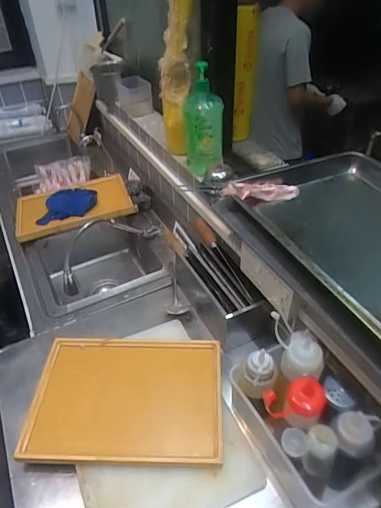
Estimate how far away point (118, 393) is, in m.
0.819
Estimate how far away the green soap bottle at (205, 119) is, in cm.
105.1
